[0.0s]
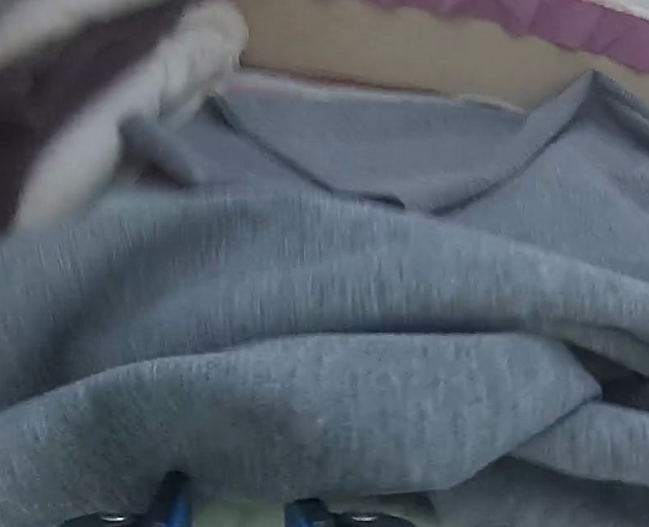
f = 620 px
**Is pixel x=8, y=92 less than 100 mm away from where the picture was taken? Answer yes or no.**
no

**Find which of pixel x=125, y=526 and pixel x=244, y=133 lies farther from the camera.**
The farther one is pixel x=244, y=133.

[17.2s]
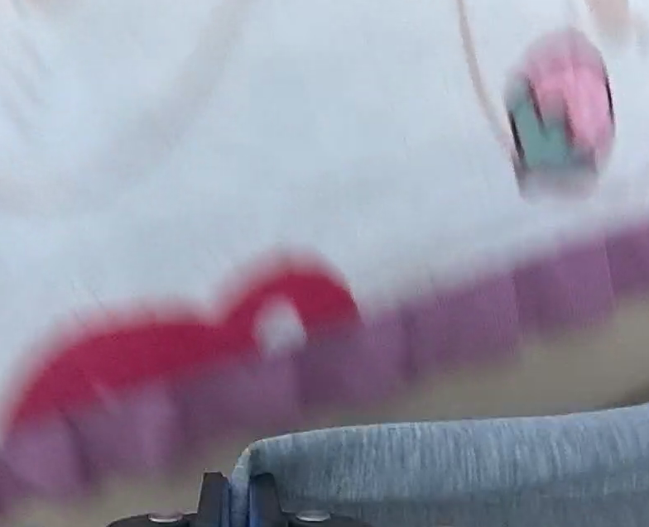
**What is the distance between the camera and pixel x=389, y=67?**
Looks like 266 mm.

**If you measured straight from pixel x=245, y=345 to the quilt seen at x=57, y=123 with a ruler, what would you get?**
Somewhere around 133 mm.

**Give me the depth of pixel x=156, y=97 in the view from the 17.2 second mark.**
Depth: 252 mm.

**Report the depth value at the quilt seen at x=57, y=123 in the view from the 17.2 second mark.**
Looks like 246 mm.

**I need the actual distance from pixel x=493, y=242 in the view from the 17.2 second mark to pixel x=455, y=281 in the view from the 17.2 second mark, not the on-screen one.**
Just about 27 mm.

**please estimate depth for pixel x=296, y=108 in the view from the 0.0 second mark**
Depth: 485 mm.

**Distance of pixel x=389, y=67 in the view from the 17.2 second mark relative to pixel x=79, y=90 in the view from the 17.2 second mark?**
134 mm or so.

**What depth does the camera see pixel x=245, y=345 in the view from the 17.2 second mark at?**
287 mm.

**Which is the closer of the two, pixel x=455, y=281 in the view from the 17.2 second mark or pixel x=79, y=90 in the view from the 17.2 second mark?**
That's pixel x=79, y=90 in the view from the 17.2 second mark.

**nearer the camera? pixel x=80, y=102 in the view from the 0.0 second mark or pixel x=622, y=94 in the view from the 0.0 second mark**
Pixel x=80, y=102 in the view from the 0.0 second mark is nearer.

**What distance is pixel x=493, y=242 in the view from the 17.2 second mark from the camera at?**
Approximately 296 mm.

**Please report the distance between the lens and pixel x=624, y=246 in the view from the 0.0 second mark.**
Somewhere near 365 mm.

